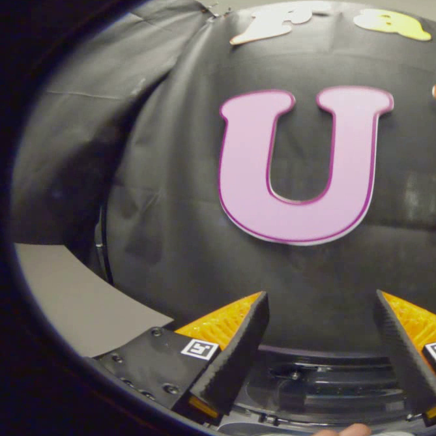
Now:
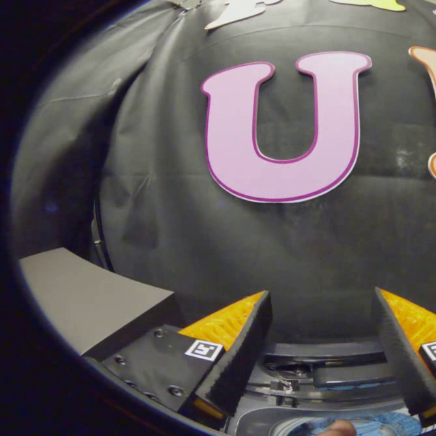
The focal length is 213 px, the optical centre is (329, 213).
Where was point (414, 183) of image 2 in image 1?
[422, 235]
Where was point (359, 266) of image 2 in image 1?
[357, 309]
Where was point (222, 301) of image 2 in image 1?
hidden
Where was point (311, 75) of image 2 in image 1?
[331, 113]
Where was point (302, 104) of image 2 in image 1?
[320, 143]
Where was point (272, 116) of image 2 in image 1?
[288, 154]
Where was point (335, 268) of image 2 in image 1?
[334, 309]
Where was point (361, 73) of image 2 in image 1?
[382, 115]
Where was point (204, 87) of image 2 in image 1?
[223, 111]
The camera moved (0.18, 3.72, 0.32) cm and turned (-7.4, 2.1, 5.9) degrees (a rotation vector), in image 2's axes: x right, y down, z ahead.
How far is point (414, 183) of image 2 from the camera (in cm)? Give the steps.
Same point in image 1: (422, 235)
Lens distortion: too large to triangulate
Depth ~ 31.6 cm
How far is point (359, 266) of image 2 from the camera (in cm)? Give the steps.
Same point in image 1: (357, 309)
Lens distortion: too large to triangulate
Depth ~ 35.4 cm
